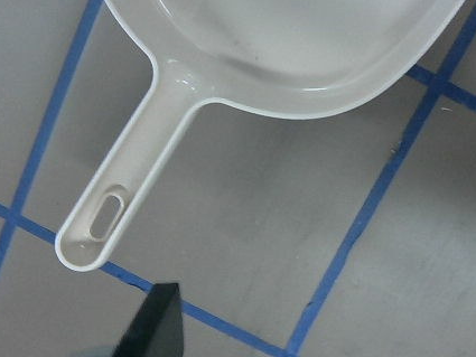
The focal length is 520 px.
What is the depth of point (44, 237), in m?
0.403
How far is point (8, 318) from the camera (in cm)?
42.0
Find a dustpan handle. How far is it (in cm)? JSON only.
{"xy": [85, 241], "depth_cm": 30.7}
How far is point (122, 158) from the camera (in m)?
0.308
